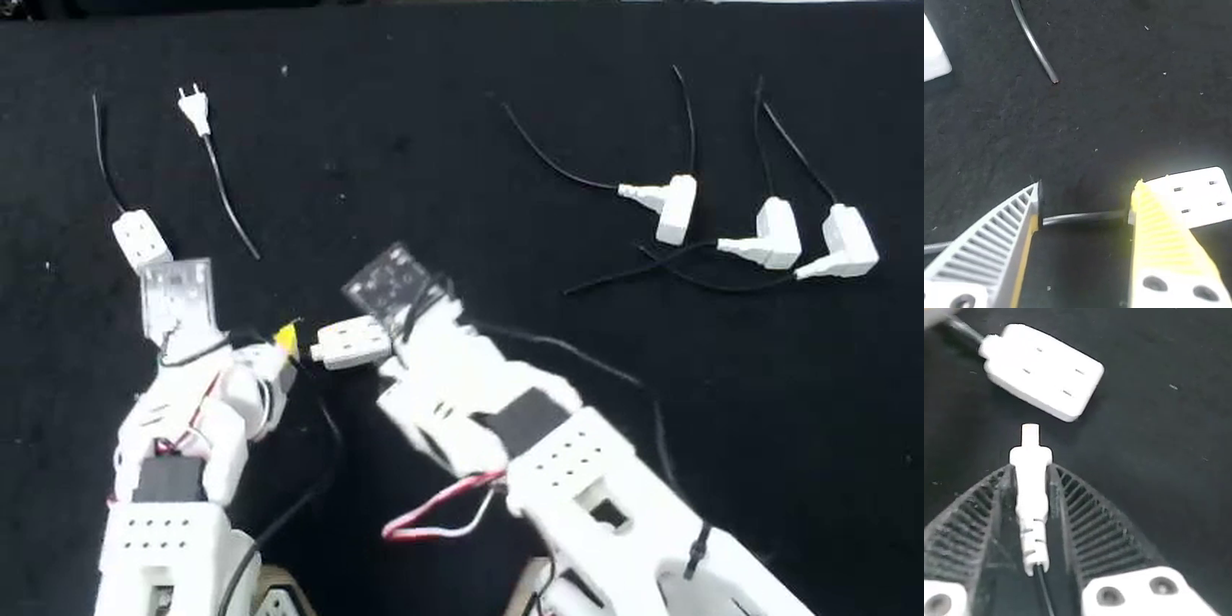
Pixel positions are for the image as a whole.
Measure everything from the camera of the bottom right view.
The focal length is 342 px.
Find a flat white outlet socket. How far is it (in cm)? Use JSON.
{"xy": [1042, 370], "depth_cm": 15.5}
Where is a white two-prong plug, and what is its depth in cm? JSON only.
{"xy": [1030, 481], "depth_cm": 12.6}
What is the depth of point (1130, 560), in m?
0.085
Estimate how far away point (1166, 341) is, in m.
0.179
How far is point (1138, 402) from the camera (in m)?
0.175
